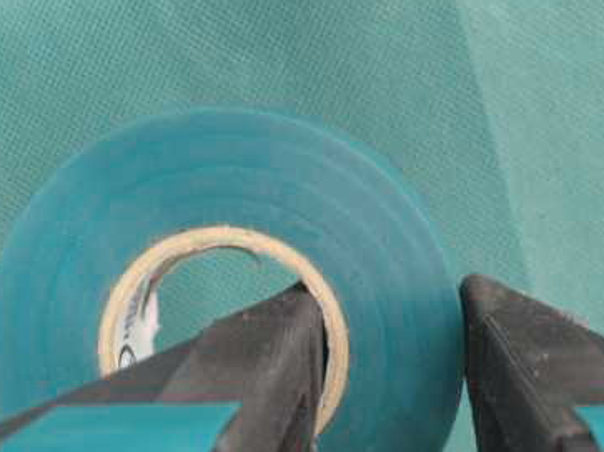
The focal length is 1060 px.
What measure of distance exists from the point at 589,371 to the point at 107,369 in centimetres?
6.7

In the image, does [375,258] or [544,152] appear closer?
[375,258]

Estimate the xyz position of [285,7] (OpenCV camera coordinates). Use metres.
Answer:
(-0.004, -0.049, 0.241)

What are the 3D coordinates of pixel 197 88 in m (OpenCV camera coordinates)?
(-0.024, -0.031, 0.244)

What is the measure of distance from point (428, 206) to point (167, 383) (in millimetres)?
132

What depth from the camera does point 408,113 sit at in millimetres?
238

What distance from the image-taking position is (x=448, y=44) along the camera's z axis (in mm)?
237

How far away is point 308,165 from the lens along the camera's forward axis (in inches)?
5.71

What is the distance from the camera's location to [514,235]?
0.771 ft

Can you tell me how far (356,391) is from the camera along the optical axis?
0.480 feet

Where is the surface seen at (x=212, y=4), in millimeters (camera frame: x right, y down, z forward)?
(-20, -50, 243)

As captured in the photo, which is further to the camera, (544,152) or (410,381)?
(544,152)

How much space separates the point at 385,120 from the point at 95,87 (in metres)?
0.067

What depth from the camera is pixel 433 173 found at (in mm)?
237

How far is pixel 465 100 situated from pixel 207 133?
0.341 ft

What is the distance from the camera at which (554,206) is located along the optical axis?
0.234 m

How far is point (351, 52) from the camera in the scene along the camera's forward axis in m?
0.239

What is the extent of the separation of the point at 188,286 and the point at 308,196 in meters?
0.095

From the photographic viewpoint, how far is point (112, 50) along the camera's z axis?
24.6cm

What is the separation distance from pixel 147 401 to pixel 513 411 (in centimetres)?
4.0
